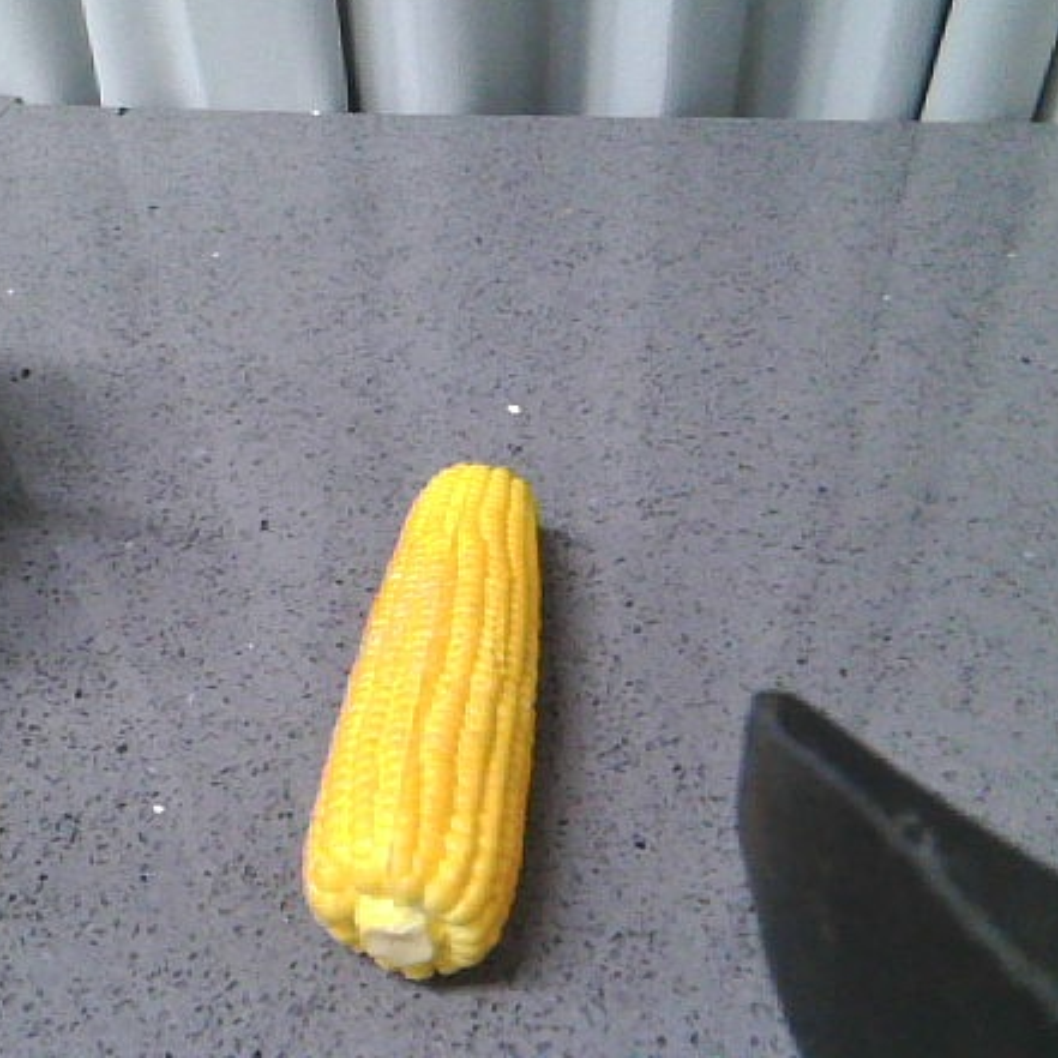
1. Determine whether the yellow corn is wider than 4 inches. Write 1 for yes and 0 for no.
0
